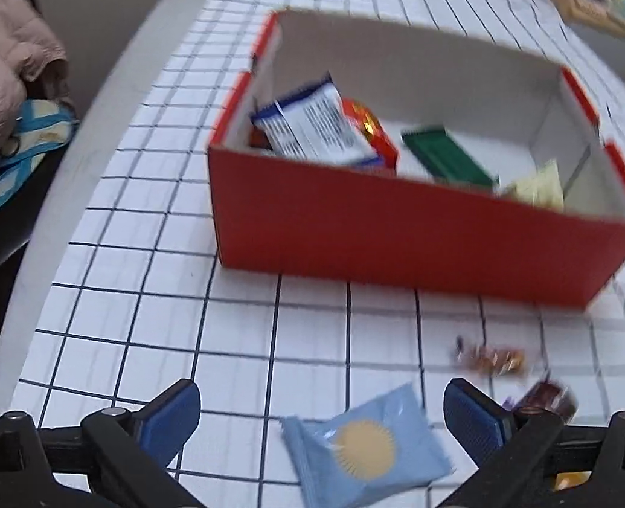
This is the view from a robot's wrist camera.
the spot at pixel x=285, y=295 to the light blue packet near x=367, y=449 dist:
120 mm.
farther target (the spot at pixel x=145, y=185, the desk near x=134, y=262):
The spot at pixel x=145, y=185.
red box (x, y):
x=424, y=244
